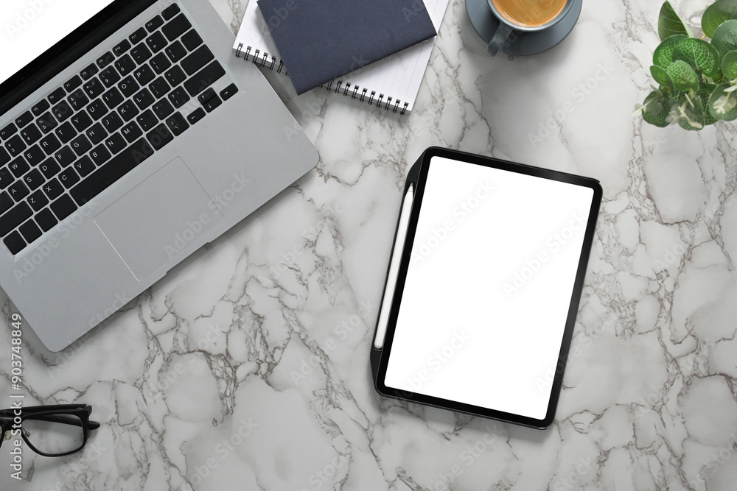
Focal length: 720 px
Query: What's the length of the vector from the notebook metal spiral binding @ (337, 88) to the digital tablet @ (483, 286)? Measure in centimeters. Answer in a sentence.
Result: Going straight from the notebook metal spiral binding @ (337, 88) to the digital tablet @ (483, 286) covers 24.6 centimeters.
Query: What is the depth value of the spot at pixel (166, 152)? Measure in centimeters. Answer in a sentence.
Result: The estimated depth of the spot at pixel (166, 152) from the camera is 70.9 centimeters.
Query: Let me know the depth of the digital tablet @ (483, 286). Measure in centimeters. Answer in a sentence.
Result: In this image, the depth of the digital tablet @ (483, 286) is roughly 69.8 centimeters.
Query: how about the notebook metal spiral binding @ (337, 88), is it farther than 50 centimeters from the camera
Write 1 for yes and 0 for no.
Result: 1
